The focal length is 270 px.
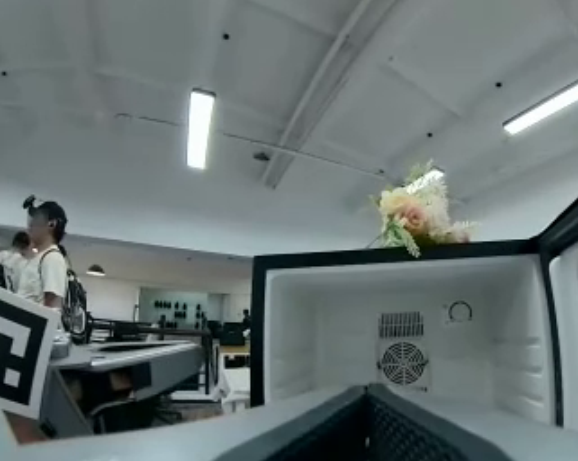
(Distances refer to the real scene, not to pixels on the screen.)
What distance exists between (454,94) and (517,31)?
964 millimetres

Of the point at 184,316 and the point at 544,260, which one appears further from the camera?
the point at 184,316

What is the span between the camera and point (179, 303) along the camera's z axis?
5.426 metres

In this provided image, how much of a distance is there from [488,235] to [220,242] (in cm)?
421.6

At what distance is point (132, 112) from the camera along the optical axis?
347.0 cm

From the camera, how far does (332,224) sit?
494.4 centimetres

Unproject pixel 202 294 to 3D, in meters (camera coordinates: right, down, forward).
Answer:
(-1.732, 1.228, 5.414)

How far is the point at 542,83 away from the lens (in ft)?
6.373

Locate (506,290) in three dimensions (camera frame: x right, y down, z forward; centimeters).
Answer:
(33.1, 9.2, 32.3)

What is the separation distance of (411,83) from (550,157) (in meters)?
2.363

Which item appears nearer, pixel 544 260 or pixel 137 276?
pixel 544 260

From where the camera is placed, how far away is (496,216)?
3.371 m

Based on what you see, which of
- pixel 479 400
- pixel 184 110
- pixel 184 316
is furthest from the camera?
pixel 184 316

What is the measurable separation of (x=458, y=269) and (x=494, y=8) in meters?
2.701

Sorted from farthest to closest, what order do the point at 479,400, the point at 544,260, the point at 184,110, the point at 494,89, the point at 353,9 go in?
the point at 184,110, the point at 494,89, the point at 353,9, the point at 479,400, the point at 544,260

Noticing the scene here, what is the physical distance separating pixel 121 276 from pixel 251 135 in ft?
12.825

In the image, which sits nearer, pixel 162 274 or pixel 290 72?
pixel 290 72

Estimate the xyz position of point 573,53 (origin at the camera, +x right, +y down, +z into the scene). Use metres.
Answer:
(2.614, -1.894, 1.480)

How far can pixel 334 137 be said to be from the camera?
139.26 inches

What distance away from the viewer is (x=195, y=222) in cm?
427.3

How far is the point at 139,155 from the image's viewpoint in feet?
13.630

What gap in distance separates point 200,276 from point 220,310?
806mm

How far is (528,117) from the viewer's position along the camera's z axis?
1.803 metres
